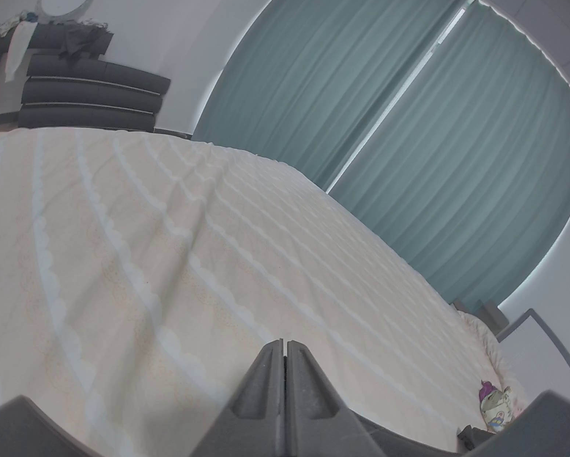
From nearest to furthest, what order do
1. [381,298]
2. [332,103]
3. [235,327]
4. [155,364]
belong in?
[155,364]
[235,327]
[381,298]
[332,103]

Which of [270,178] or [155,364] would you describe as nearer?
[155,364]

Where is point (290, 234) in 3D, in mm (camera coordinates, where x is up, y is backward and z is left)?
(-12, -407, -11)

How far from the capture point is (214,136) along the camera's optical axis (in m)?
1.850

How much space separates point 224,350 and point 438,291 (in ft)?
5.785

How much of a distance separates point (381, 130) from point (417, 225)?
744 mm

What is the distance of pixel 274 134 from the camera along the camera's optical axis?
1594 mm

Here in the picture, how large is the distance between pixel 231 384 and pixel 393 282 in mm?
592

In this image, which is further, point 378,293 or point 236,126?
point 236,126

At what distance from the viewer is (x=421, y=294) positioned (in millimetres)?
667

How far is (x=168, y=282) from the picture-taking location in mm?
159

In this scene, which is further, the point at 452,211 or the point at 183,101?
the point at 183,101

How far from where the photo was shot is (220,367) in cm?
13.0

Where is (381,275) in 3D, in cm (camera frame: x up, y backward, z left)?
(-14.4, -55.1, -30.7)

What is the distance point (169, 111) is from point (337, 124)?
62.32 inches

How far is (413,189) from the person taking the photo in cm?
122.5

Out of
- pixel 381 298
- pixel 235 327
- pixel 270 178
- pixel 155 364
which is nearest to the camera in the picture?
pixel 155 364

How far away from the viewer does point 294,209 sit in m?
0.555

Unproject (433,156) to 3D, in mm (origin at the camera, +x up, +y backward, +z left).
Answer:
(542, -1115, -1060)

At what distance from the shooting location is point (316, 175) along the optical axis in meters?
1.510

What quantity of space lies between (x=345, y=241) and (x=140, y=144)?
0.616 meters

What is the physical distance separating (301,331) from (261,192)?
0.394 m

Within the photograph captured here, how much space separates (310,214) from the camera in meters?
0.608
